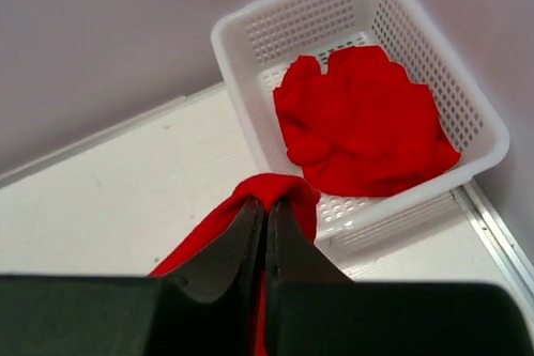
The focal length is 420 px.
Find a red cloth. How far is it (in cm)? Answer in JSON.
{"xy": [364, 134], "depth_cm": 52.1}
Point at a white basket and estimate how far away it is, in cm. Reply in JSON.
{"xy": [356, 3], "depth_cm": 62.3}
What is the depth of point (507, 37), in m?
0.40
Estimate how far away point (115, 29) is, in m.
0.54
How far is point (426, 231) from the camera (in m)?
0.52
